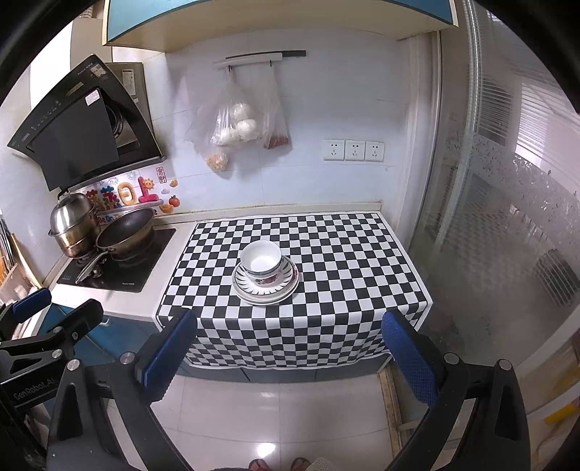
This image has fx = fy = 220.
Between the point at (302, 344) and the point at (358, 415), which is further from where the shot was taken?
(A) the point at (302, 344) (B) the point at (358, 415)

(B) the point at (358, 415)

quick q: the point at (399, 262) farther from cam than the point at (266, 406)?
(A) Yes (B) No

(B) No

What's the range from the camera to the point at (391, 91)?
(A) 164 mm (B) 647 mm (C) 259 mm (D) 410 mm

(B) 647 mm

How far back from the lens is the point at (286, 362)?
(A) 732 mm (B) 1465 mm (C) 1035 mm

(A) 732 mm

distance from camera to the point at (222, 384)?
(A) 313 mm (B) 1087 mm (C) 2027 mm (D) 583 mm

(B) 1087 mm

